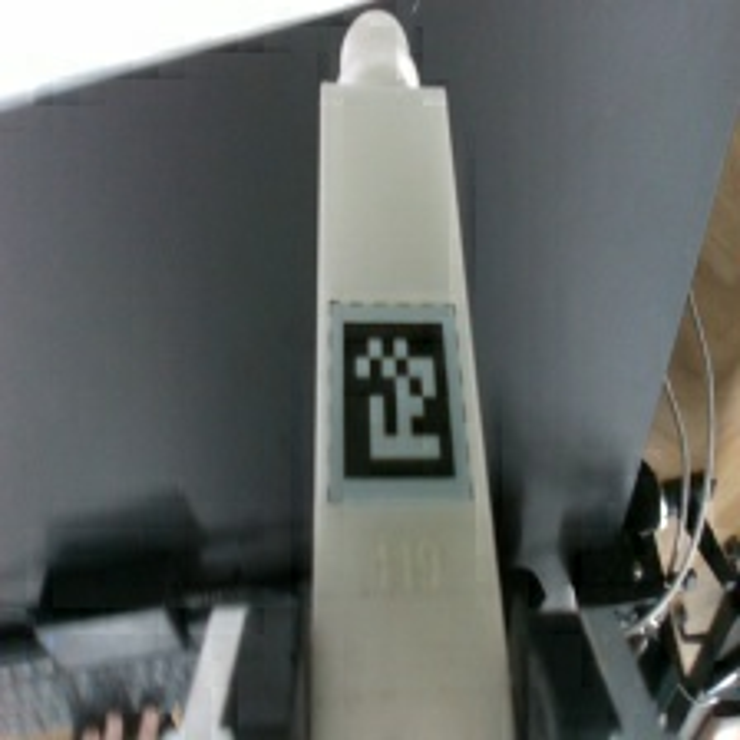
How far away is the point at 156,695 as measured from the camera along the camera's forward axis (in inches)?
21.33

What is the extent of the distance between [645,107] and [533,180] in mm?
61

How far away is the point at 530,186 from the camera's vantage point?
30.2 centimetres

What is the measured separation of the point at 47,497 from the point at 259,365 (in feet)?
0.623

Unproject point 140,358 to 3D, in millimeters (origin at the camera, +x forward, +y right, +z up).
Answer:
(342, -154, 2)

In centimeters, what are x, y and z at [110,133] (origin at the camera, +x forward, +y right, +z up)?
(26.6, -13.4, 6.6)

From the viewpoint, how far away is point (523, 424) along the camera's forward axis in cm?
41.0

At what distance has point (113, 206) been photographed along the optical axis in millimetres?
286

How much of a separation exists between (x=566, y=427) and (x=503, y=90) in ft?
0.657

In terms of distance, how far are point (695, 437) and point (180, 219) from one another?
6.092 ft

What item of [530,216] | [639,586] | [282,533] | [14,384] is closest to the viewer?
[530,216]

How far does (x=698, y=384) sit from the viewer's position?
1.596 meters

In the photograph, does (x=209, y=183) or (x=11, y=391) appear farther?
(x=11, y=391)

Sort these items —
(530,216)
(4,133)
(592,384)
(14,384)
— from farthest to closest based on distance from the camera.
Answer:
(592,384) > (14,384) > (530,216) > (4,133)

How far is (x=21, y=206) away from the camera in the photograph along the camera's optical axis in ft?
0.922

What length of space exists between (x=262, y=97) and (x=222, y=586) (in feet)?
1.014

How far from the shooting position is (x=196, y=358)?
0.346 m

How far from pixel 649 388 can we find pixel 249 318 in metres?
0.300

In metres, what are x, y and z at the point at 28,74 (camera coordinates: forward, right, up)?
(0.213, -0.142, 0.067)

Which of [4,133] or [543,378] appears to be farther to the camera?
[543,378]

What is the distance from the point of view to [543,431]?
1.367ft

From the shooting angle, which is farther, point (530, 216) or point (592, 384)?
point (592, 384)

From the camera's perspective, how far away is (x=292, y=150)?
0.278 m
